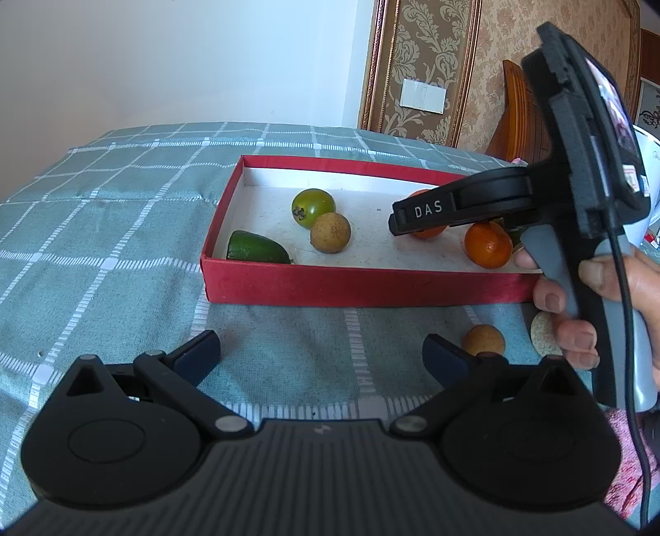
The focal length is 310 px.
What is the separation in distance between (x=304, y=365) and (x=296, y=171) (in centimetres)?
22.1

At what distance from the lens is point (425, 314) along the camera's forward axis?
0.189m

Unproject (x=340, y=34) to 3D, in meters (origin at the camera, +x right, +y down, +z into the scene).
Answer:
(0.054, -0.641, 0.698)

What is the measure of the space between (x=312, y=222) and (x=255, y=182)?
0.114 meters

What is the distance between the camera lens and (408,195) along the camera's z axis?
0.338 meters

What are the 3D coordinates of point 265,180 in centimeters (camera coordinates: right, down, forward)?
(-5.8, -8.4, 31.3)

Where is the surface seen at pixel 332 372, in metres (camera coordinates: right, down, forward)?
(0.005, 0.056, 0.148)

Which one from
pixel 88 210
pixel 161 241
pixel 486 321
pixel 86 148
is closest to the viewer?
pixel 486 321

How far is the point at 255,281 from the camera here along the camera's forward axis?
6.47 inches

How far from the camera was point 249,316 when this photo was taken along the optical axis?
17.3cm

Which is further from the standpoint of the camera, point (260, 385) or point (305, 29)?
point (305, 29)

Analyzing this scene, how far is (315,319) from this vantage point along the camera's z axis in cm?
17.7

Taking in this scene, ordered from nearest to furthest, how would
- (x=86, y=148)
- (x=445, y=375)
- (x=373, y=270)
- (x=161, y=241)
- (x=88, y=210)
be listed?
(x=445, y=375) → (x=373, y=270) → (x=161, y=241) → (x=88, y=210) → (x=86, y=148)

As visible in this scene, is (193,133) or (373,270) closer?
(373,270)

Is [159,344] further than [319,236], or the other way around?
[319,236]

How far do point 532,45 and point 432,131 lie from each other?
0.759 metres

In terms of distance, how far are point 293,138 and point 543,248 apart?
445mm

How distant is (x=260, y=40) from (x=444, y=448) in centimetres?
88.0

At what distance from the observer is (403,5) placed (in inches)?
24.11

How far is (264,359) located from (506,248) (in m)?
0.209

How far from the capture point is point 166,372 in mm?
81

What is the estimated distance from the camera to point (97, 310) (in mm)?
154

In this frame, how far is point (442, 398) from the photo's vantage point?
0.069 m
